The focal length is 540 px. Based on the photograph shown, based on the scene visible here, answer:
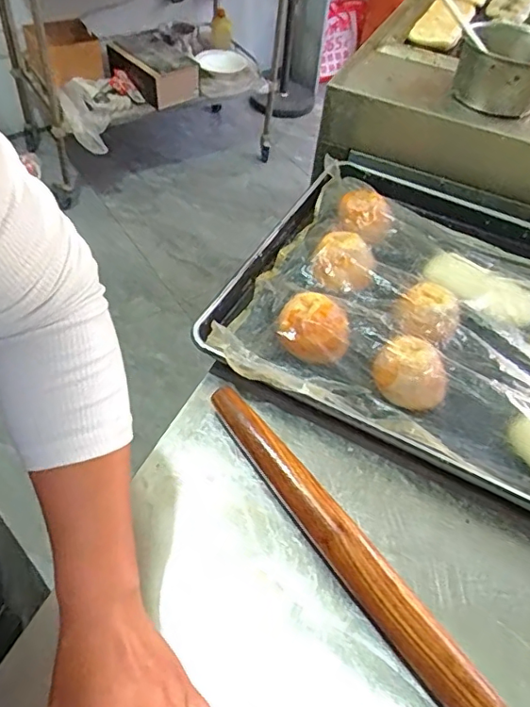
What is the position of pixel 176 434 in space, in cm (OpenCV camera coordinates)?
(-8.1, 7.4, 49.4)

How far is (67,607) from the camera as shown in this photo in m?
0.326

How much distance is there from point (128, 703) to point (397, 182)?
65.8 cm

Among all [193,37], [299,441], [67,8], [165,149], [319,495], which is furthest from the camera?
[165,149]

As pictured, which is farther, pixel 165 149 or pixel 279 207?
pixel 165 149

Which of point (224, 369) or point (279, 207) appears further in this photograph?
point (279, 207)

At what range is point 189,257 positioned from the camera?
1.707m

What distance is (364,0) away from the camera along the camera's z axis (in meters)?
2.030

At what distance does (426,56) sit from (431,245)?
34.2 centimetres

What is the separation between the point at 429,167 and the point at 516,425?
0.404m

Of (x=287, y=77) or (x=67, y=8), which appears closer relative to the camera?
(x=67, y=8)

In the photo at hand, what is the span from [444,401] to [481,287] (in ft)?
0.587

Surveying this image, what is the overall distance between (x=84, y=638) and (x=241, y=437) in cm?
20.1

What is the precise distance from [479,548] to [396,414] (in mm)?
136

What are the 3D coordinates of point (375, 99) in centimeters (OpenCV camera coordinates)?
(14.5, -33.4, 70.3)

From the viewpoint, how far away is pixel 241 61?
1804mm

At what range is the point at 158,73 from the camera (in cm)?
157.9

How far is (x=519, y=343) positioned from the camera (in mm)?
559

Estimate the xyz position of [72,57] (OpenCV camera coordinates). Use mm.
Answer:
(-574, -883, 1595)

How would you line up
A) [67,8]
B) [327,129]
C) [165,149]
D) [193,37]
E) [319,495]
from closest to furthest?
[319,495] < [327,129] < [67,8] < [193,37] < [165,149]

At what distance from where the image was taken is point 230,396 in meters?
0.493

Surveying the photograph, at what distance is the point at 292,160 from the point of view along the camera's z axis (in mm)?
1986

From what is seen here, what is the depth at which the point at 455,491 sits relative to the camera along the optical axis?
1.586 feet
